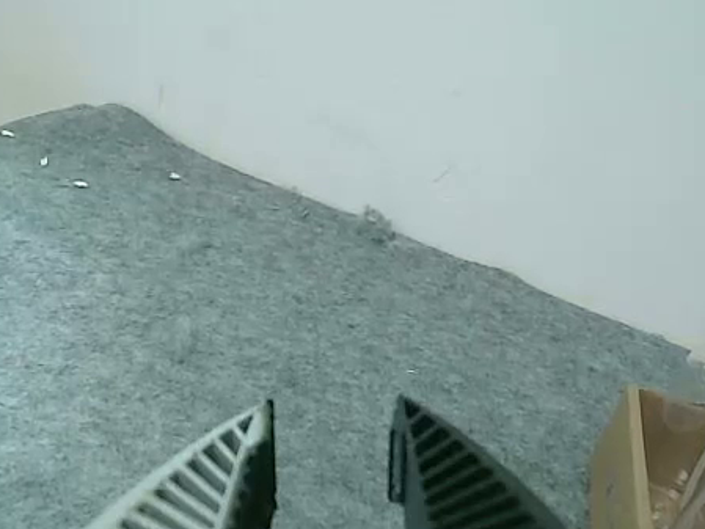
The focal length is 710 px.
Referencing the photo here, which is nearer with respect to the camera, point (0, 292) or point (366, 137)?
point (0, 292)

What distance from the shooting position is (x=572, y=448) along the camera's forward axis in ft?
1.03

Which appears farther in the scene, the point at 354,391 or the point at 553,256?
the point at 553,256

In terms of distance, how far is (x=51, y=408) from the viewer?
10.94 inches

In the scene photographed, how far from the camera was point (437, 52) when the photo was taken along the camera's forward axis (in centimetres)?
44.8

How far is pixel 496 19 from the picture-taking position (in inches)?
16.71

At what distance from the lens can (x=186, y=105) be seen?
539 mm

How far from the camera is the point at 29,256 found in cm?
35.2

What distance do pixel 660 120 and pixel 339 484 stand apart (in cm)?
27.6

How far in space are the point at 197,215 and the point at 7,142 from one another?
0.428ft

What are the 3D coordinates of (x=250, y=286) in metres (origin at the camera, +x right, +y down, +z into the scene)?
(-0.053, 0.011, 0.366)

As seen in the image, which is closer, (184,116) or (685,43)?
(685,43)

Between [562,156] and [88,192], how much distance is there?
281 mm

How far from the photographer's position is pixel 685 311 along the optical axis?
431 mm

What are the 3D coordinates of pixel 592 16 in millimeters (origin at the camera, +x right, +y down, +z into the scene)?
(132, -136, 401)

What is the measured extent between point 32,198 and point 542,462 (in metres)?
0.30

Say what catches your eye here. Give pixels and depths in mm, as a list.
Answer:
- box (630, 474): 260 mm

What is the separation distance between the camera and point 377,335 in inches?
13.86
